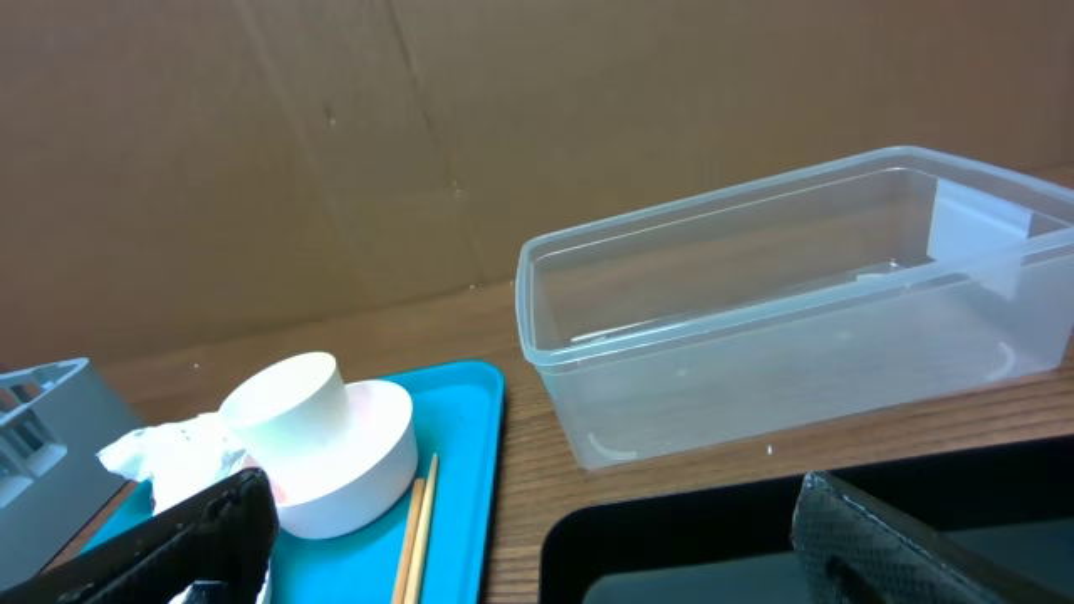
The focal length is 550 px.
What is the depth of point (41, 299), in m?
0.720
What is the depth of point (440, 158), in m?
0.588
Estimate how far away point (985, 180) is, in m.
0.350
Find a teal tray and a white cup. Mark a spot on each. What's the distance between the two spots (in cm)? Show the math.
Teal tray: pixel (338, 569), depth ≈ 32.6 cm
White cup: pixel (286, 411), depth ≈ 32.4 cm
Difference in the image plane ≈ 10.0 cm
Depth difference = 32.6 - 32.4 = 0.2 cm
Total distance = sqrt(difference in the image plane^2 + depth difference^2) = sqrt(10.0^2 + 0.2^2) = 10.0 cm
